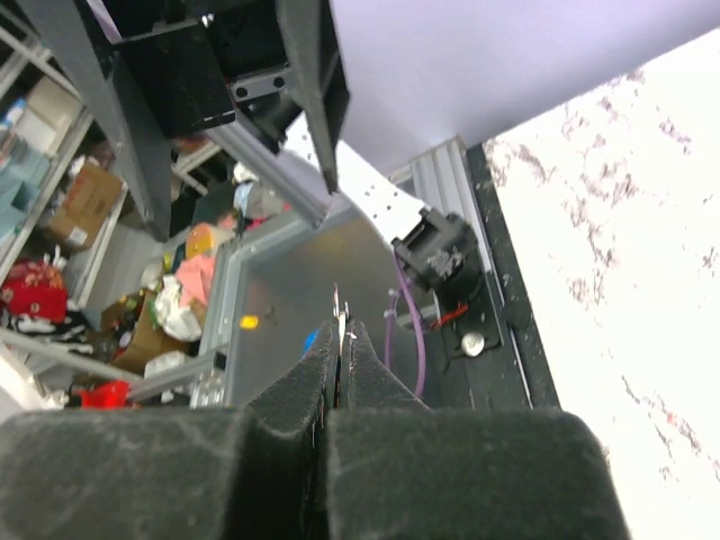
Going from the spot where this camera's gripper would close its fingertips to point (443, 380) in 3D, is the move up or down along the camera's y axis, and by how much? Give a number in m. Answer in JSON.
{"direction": "down", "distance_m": 0.116}

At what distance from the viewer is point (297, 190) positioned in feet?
2.680

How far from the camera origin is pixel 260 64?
0.219 metres

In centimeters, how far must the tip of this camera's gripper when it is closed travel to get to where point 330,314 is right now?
57.8

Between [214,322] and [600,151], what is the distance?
2.415 feet

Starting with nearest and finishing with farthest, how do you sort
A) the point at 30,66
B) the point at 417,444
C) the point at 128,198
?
the point at 417,444, the point at 30,66, the point at 128,198

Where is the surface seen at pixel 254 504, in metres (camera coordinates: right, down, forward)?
(-0.011, 0.023, 0.043)

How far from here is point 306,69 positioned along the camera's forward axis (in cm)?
16.5

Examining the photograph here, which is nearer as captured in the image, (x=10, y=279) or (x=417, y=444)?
(x=417, y=444)

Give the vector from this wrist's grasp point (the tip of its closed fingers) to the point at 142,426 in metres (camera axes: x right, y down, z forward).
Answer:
(-0.011, -0.008, -0.116)

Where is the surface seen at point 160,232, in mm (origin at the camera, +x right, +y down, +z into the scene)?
(-80, -16, 173)

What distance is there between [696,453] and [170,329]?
6.335 feet

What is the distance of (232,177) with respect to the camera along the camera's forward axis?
2.559 metres

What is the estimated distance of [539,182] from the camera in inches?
24.36

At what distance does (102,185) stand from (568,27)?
2.187 meters

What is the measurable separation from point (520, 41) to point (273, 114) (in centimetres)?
37.2

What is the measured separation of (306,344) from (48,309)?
4.838ft

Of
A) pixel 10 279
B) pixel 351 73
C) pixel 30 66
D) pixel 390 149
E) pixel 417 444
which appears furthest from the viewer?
pixel 30 66

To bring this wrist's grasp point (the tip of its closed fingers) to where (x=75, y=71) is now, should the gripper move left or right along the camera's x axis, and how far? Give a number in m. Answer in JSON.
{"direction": "left", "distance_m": 0.101}

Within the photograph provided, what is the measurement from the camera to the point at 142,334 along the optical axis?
194.1 cm

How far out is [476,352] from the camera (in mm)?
544

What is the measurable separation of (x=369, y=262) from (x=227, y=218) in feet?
6.243

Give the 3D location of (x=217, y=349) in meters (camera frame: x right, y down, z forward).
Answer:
(-0.269, 0.142, 0.815)

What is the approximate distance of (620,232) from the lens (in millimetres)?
521

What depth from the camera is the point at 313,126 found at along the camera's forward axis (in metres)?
0.169

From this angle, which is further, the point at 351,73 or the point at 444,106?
the point at 444,106

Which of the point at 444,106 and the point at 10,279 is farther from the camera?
the point at 10,279
